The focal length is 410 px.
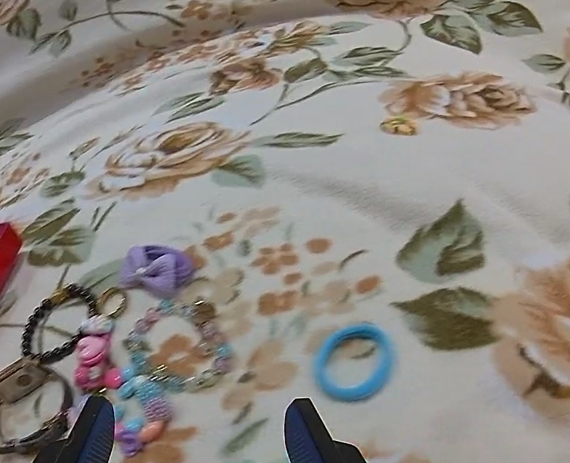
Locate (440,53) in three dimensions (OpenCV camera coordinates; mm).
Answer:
(193, -213, 433)

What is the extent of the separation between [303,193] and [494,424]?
0.190 metres

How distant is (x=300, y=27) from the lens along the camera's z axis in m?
0.508

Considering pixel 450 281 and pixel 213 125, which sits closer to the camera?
pixel 450 281

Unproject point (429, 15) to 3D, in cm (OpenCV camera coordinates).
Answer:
(21.2, -30.1, 48.9)

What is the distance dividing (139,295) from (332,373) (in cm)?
13.6

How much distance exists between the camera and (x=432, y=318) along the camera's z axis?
7.49 inches

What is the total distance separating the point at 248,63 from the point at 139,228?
10.68 inches

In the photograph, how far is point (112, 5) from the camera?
1.585 feet

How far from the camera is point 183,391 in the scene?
185 millimetres

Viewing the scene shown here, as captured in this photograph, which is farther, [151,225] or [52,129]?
[52,129]

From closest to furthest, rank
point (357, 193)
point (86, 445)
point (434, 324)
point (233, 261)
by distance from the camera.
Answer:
1. point (86, 445)
2. point (434, 324)
3. point (233, 261)
4. point (357, 193)

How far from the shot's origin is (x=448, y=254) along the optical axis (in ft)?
0.723

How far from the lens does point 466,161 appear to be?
0.913ft

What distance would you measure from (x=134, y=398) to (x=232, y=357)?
0.183 ft

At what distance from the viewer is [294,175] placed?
0.981ft

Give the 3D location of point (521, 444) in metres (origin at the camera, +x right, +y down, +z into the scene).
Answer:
(0.103, 0.078, 0.132)

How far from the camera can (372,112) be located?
35.1cm

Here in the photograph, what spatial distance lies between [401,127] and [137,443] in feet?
0.968

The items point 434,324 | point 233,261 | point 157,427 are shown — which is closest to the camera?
point 157,427

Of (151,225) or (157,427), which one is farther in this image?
(151,225)

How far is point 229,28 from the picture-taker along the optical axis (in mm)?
522

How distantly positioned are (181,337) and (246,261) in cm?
6.1
